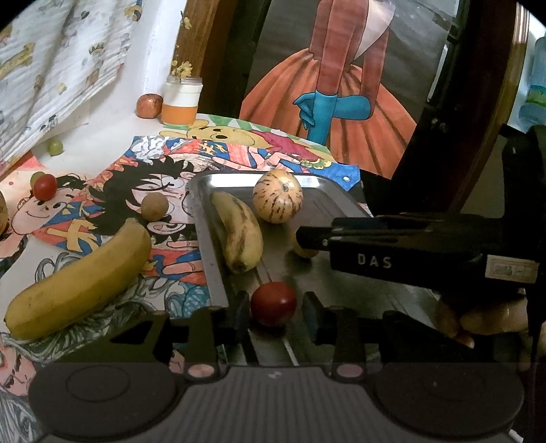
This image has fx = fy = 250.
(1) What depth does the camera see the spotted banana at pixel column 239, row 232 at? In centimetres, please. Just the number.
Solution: 19
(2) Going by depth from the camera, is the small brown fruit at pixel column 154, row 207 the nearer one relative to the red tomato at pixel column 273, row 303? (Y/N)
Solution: N
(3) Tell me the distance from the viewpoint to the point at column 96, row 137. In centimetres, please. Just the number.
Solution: 34
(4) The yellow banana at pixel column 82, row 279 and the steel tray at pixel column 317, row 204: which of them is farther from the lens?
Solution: steel tray
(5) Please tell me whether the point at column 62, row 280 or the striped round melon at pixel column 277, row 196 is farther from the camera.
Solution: striped round melon at pixel column 277, row 196
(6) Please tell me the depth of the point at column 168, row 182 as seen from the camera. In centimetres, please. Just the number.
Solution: 28
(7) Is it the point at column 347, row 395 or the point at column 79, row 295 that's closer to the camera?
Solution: point at column 347, row 395
